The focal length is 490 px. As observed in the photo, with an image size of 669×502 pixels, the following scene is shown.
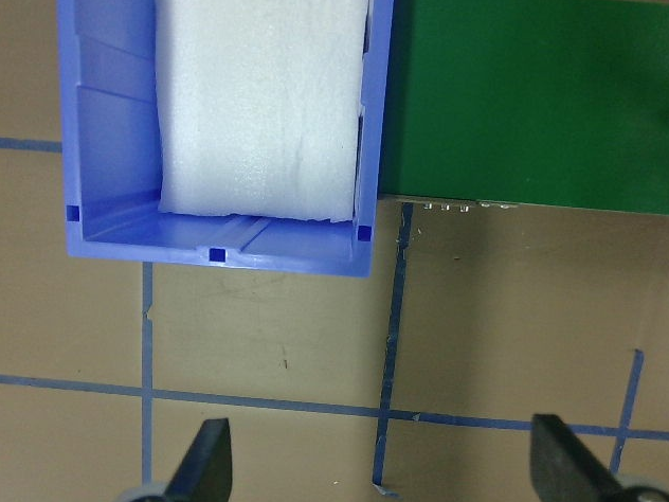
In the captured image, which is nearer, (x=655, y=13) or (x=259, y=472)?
(x=655, y=13)

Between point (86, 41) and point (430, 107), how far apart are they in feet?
0.77

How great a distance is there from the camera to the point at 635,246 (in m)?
0.45

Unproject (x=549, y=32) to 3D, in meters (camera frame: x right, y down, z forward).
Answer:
(0.154, -0.157, 0.350)

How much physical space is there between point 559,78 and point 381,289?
230 millimetres

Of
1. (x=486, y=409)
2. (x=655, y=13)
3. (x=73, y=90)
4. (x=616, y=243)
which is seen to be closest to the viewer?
(x=73, y=90)

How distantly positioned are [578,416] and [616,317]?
10.8 cm

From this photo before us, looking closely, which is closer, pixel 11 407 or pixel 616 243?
pixel 616 243

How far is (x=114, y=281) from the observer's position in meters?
0.47

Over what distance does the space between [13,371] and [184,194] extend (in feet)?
0.89

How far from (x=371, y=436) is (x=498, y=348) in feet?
0.51

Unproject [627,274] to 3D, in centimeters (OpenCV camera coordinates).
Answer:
(27.3, 2.2, 45.5)

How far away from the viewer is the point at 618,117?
359 millimetres

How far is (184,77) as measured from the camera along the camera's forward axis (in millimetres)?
401

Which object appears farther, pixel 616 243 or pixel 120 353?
pixel 120 353

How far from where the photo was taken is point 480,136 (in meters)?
0.36

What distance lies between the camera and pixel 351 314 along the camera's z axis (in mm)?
473

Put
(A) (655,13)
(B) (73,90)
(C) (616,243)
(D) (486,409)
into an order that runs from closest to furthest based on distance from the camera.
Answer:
(B) (73,90) → (A) (655,13) → (C) (616,243) → (D) (486,409)

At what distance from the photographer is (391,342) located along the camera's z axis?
47.7 centimetres

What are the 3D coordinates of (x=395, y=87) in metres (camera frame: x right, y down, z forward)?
(0.045, -0.120, 0.360)

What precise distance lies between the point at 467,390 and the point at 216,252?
299 mm

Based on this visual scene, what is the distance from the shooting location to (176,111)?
1.334 feet

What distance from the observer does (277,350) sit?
1.586 ft
